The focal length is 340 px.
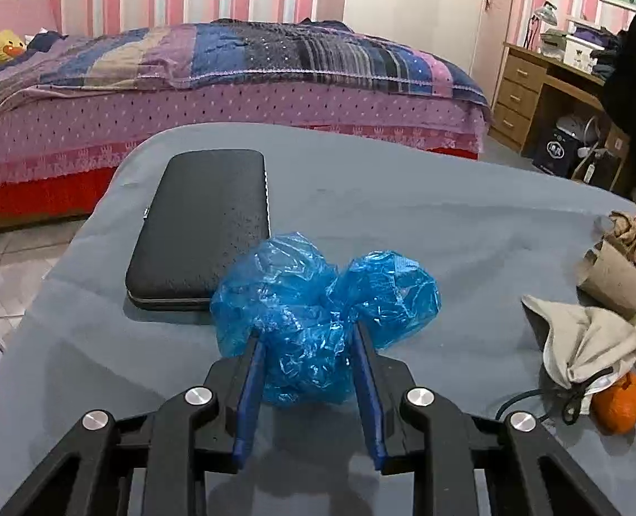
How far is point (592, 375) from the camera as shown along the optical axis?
0.417 ft

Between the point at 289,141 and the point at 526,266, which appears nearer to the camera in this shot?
the point at 526,266

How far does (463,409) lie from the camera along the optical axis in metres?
0.140

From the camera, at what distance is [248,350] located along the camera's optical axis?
0.096 meters

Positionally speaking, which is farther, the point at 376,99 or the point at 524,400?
the point at 376,99

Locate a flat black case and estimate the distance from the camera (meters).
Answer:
[202, 233], 0.193 meters

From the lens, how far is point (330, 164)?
292mm

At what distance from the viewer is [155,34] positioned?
1.290 meters

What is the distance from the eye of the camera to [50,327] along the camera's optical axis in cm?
14.4

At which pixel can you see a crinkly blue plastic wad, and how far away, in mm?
(324, 316), 118 mm

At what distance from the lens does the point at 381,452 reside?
6.4cm

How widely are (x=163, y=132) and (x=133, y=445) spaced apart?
32.6 centimetres

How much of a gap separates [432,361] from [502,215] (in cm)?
16.2

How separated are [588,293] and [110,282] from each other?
0.330m

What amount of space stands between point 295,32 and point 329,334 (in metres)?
1.294

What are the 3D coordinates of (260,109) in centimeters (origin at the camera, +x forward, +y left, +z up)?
(89.3, 16.0, 41.5)

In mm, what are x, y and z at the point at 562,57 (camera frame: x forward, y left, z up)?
(1661, -1743, 1396)

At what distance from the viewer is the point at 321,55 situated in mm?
889

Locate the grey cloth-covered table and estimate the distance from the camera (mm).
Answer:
(419, 205), 258 mm

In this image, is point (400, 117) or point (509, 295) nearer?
point (509, 295)
